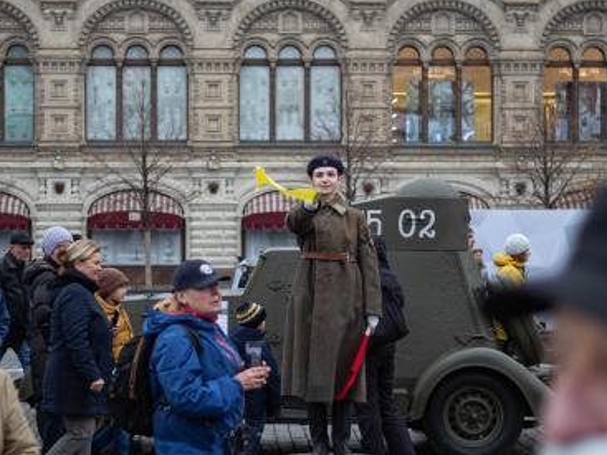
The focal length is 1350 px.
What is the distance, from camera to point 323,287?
31.8 ft

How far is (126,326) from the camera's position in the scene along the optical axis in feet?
40.5

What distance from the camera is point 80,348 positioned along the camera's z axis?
9815 mm

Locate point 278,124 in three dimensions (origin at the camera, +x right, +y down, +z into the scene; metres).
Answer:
(-0.71, -2.90, 38.07)

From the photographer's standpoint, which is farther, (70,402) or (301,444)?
(301,444)

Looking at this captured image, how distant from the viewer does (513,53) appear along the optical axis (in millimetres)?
38092

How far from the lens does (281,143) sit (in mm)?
37830

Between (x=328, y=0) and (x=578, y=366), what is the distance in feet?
121

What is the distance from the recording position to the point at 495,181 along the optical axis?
3797 centimetres

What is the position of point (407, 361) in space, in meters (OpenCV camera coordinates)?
(0.96, 1.24, 12.54)

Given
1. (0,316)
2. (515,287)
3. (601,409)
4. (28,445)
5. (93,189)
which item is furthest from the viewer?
(93,189)

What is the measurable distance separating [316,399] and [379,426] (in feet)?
6.55

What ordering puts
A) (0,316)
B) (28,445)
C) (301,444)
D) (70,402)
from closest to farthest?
(28,445) < (70,402) < (0,316) < (301,444)

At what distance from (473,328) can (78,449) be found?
13.5 feet

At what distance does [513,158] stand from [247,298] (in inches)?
1025

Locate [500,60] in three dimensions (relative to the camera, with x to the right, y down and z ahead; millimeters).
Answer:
(5527, -4701, 38114)

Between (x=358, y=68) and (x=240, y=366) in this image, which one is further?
(x=358, y=68)

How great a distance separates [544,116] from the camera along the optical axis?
37.7m

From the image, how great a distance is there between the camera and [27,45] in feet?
123

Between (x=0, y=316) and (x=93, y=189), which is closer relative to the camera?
(x=0, y=316)

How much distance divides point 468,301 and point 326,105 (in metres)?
25.7

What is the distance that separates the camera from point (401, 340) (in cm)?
1162

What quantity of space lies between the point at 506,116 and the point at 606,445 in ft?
122
